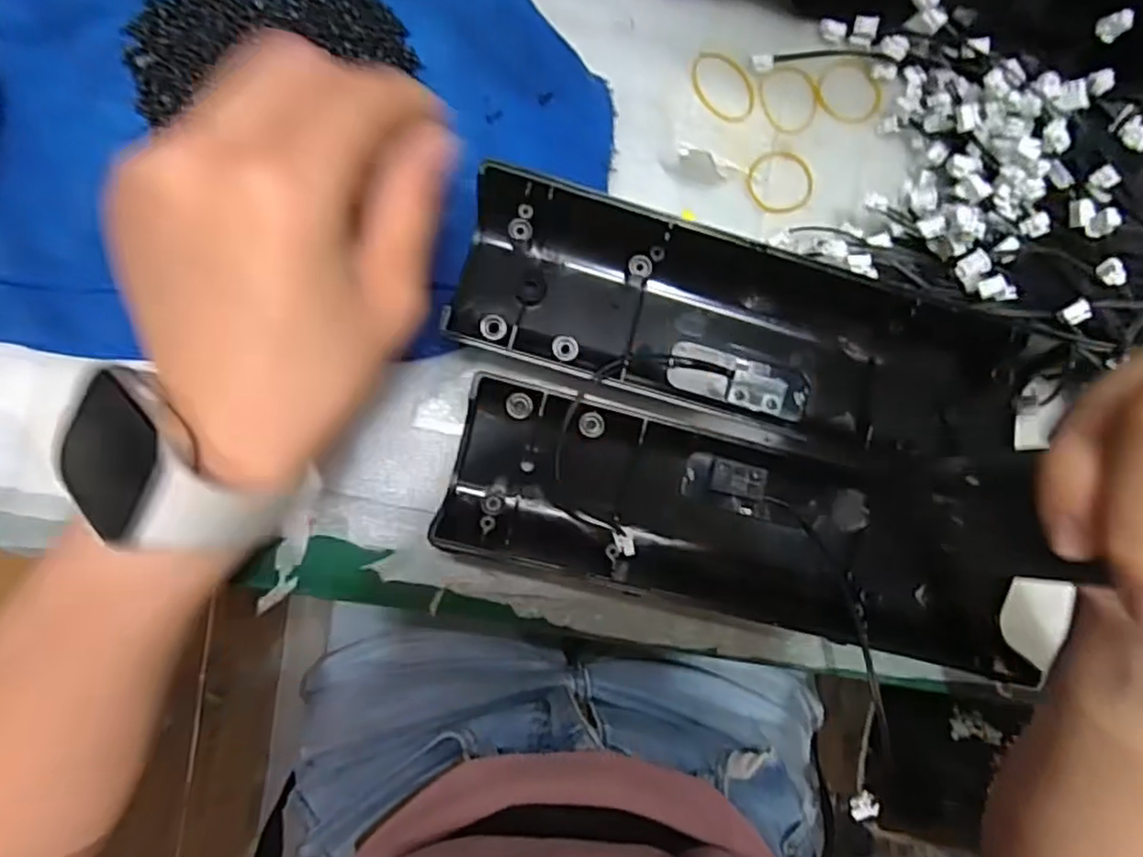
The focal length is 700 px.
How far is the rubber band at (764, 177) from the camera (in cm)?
31.6
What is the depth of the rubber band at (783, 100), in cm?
31.7
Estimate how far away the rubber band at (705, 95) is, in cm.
31.3
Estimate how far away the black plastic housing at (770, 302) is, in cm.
29.0
